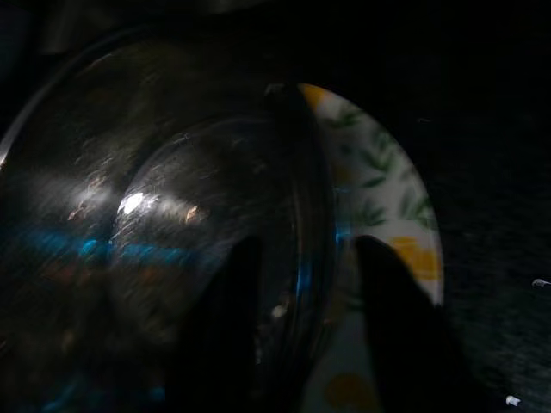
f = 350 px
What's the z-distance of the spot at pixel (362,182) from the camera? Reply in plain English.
Roughly 14.1 centimeters from the viewpoint.
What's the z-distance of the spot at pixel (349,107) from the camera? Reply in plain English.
Roughly 14.9 centimeters from the viewpoint.
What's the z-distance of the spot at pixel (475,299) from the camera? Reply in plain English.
Roughly 12.4 centimeters from the viewpoint.
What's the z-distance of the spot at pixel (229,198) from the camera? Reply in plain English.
Roughly 14.9 centimeters from the viewpoint.
